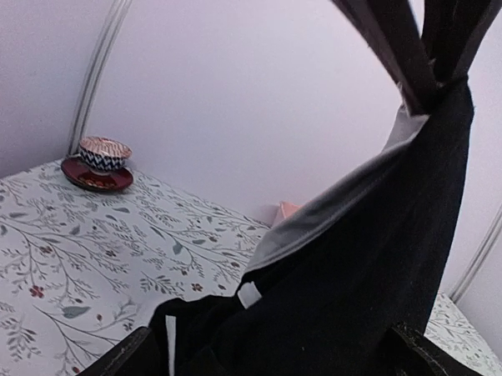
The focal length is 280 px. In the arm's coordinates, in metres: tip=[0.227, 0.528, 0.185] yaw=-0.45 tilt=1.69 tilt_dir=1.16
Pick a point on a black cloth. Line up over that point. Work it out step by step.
Black cloth: pixel (332, 349)
Spot straight below the gripper: (272, 342)
Gap right in the image ≈ 0.015 m
Gap up in the image ≈ -0.013 m
Image right, in the arm's axes = (cos(yaw), sin(yaw)) = (cos(-0.45), sin(-0.45)) = (0.900, -0.435)
Image up, in the arm's axes = (-sin(yaw), cos(yaw)) = (0.435, 0.900)
Move = gap right × image right + gap up × image up = 0.015 × (0.900, -0.435) + (-0.013) × (0.435, 0.900) = (0.008, -0.018) m
New position = tip + move = (0.227, 0.528) + (0.008, -0.018) = (0.235, 0.510) m
Length of the move = √(0.008² + (-0.018)²) = 0.01970 m
Lined up to begin with (within 0.02 m)? 0.01970 < 0.02, so yes
